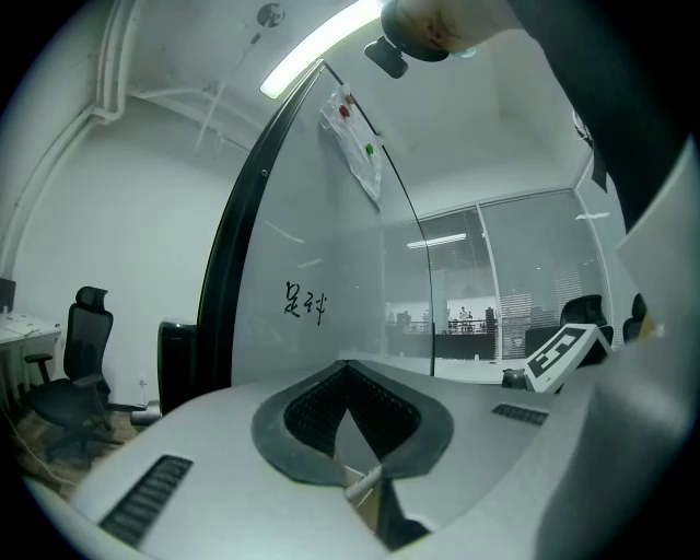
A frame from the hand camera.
Depth of pixel x=478, y=248 from the viewer? Measure in meters.
1.42 metres
Which is at a greater distance from the camera, pixel x=296, y=387 or pixel x=281, y=173?
pixel x=281, y=173
Find the depth of pixel x=248, y=272. Measure in meters.
0.09 metres
depth of pixel x=491, y=223
Measure in meters.
1.36 metres
